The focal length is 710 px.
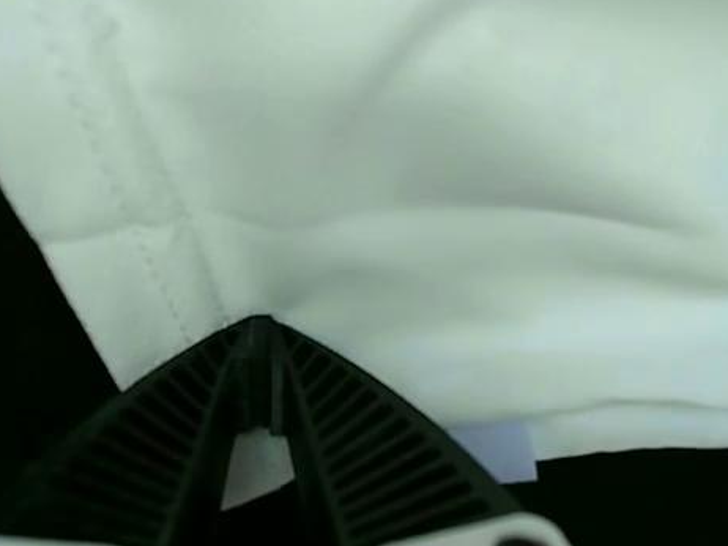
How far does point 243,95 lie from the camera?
0.408 ft

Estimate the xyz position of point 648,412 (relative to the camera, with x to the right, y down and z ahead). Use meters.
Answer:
(0.063, 0.031, 0.167)

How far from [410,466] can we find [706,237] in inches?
3.17

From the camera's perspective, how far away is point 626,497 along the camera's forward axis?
16.5cm

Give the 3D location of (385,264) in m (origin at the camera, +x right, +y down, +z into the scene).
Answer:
(0.004, -0.002, 0.144)

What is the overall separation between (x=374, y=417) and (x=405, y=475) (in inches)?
0.53

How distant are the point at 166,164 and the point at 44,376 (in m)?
0.04

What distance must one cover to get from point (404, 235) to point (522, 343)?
0.120 feet

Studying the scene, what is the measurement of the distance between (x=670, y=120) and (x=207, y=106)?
86 mm

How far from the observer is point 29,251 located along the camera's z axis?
0.412 ft

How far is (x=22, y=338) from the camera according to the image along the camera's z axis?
0.13m

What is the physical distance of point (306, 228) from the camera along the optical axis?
0.460ft

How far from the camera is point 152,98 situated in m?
0.12

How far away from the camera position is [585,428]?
16.8 cm

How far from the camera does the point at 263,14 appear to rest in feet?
0.39

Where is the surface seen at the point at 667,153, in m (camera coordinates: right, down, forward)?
(0.057, -0.023, 0.138)

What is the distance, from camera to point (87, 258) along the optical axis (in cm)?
13.4

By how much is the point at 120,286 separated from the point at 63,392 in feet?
0.07
